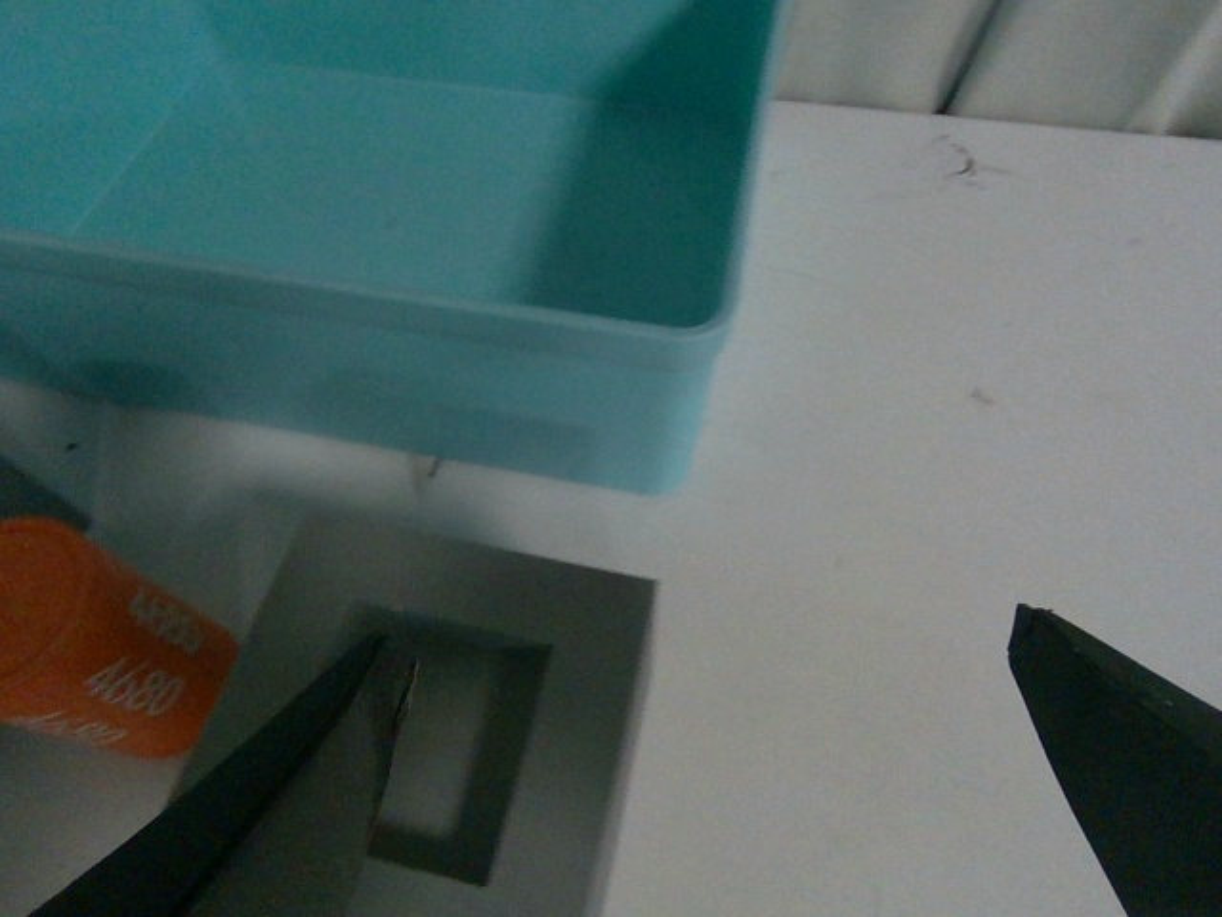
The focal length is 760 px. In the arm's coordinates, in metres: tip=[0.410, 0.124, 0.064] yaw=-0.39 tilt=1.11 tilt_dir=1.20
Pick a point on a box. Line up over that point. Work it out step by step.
Box: at (430, 228)
Spot straight below the gripper: (650, 821)
Error right in the picture ≈ -0.095 m
Error up in the picture ≈ 0.239 m
Picture right, in the arm's axes = (cos(yaw), sin(yaw)) = (cos(-0.39), sin(-0.39)) = (0.925, -0.380)
Picture up, in the arm's axes = (-sin(yaw), cos(yaw)) = (0.380, 0.925)
Move = error right × picture right + error up × picture up = -0.095 × (0.925, -0.380) + 0.239 × (0.380, 0.925) = (0.003, 0.257) m
Target = tip + move = (0.410, 0.124) + (0.003, 0.257) = (0.413, 0.381) m
Length of the move = √(0.003² + 0.257²) = 0.257 m
Already lined up (within 0.02 m)? 0.257 ≥ 0.02, so no
